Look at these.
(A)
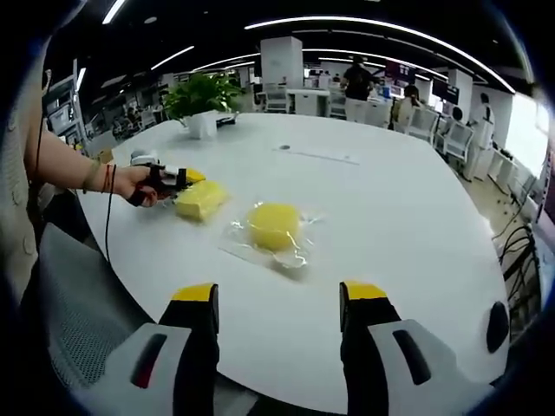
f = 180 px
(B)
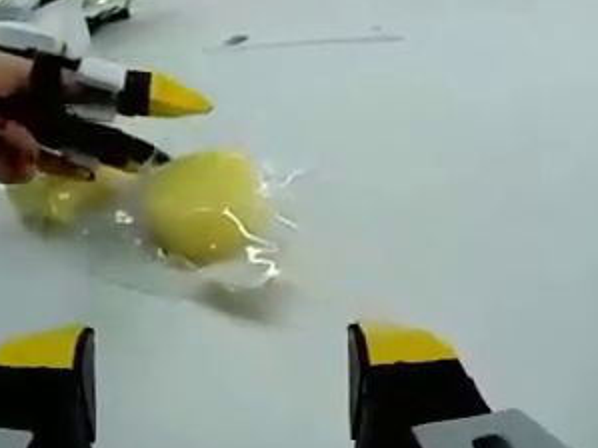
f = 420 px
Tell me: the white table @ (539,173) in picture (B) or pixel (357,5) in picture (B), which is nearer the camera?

white table @ (539,173) in picture (B)

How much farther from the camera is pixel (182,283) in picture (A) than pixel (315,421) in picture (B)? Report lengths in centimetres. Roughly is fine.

5

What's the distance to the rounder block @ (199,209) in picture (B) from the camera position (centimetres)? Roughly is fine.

26

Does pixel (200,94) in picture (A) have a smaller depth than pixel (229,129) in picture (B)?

no

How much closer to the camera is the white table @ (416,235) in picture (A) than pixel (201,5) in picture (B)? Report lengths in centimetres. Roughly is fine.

56

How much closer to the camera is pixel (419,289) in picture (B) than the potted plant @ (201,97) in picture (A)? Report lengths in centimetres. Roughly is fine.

41

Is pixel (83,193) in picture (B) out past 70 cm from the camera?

no

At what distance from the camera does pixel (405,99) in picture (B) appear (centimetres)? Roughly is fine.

38

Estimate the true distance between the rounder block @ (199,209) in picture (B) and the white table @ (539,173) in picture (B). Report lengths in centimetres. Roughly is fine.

24

